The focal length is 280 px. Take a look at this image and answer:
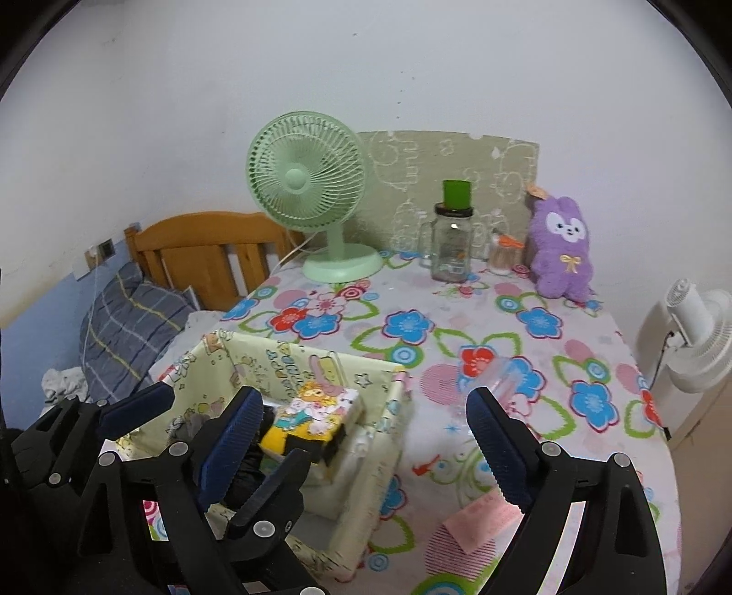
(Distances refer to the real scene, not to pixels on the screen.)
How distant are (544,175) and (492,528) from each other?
2.021 feet

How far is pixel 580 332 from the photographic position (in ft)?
1.168

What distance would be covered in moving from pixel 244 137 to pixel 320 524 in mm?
812

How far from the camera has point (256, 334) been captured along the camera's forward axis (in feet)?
1.364

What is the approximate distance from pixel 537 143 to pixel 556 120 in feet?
0.244

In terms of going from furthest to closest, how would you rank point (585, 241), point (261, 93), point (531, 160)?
point (261, 93), point (531, 160), point (585, 241)

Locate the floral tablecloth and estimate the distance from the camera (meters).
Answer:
(457, 320), 0.411 meters

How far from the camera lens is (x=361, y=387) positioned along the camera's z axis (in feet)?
0.730

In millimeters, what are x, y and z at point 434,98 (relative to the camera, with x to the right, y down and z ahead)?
(146, -442, 443)

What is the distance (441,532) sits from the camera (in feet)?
0.562

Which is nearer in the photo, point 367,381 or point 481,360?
point 367,381

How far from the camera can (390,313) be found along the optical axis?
0.439 meters

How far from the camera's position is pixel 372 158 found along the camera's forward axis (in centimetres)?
55.9

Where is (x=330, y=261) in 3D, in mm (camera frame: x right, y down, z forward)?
(-69, -107, 573)

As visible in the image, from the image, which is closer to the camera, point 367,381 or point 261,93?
point 367,381

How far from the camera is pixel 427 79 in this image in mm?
420

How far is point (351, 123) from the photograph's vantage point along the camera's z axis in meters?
0.524

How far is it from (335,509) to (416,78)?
0.694m

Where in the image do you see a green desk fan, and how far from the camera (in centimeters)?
[311, 182], 39.7 centimeters
